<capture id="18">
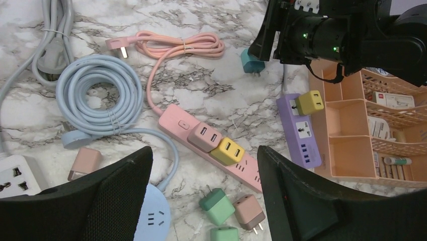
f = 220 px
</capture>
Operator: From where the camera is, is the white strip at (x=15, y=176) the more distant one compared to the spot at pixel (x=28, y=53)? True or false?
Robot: false
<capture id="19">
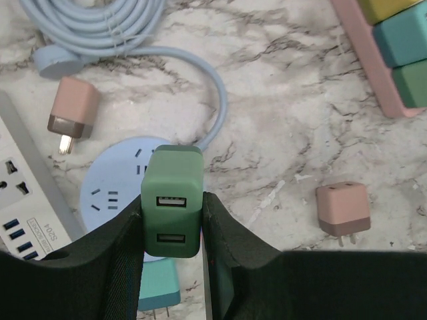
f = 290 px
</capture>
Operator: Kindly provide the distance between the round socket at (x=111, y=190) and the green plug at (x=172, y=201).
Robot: ~0.133 m
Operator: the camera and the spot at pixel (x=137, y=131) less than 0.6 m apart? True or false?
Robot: true
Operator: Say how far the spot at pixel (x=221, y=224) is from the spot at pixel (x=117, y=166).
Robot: ~0.160 m
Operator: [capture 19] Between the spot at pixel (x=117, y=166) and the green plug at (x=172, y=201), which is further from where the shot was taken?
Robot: the spot at pixel (x=117, y=166)
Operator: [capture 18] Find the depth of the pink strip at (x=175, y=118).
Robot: ~0.354 m
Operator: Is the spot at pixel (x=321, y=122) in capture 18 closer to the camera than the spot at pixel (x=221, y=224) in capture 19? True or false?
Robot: false
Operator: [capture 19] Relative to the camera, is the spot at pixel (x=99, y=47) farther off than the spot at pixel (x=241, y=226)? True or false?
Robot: true
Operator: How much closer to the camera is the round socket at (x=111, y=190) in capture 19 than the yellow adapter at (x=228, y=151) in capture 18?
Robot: 0.088 m
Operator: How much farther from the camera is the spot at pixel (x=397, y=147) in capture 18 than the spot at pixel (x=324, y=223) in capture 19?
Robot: 0.209 m
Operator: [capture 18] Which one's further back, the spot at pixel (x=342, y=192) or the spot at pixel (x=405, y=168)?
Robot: the spot at pixel (x=405, y=168)
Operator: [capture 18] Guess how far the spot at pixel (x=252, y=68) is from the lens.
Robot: ~0.454 m
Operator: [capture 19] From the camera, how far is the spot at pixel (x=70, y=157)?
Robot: ~0.254 m
